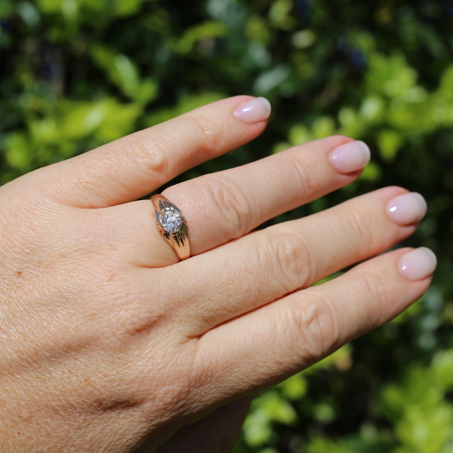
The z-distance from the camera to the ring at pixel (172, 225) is 17.4 centimetres.
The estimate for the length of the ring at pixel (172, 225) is 1.9 centimetres.
